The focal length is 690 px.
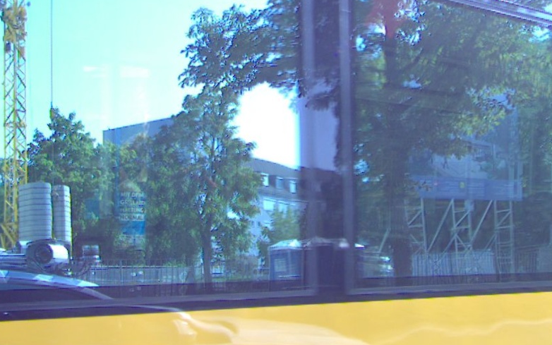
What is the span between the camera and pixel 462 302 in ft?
8.28

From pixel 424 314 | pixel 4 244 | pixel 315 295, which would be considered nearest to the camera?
pixel 4 244

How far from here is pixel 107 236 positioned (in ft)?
7.64

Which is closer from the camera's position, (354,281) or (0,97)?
(0,97)

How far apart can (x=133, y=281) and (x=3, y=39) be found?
90cm

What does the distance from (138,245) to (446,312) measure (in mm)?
1079

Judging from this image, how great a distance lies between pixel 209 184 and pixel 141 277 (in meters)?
0.35

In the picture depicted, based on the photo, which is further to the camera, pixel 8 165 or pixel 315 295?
pixel 315 295

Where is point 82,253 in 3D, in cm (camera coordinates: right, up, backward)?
(-69, -28, -242)

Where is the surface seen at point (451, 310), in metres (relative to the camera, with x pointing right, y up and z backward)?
(0.58, -0.46, -2.49)

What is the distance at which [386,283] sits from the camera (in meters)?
2.27

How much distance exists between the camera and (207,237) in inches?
78.3

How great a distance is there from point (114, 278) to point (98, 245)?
0.22 meters

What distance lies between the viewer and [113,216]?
238cm

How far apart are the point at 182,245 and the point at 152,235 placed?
98 millimetres

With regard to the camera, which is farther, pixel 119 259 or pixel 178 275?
pixel 119 259

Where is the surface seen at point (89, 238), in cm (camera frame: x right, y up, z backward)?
(-67, -23, -241)

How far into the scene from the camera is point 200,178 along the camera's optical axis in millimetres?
2092

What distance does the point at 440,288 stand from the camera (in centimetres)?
244

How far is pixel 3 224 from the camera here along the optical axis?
156 cm

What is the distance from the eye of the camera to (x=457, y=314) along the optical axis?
2.50 metres

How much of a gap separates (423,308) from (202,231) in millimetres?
853

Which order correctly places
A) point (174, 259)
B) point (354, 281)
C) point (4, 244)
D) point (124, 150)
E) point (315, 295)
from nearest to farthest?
point (4, 244)
point (174, 259)
point (315, 295)
point (354, 281)
point (124, 150)
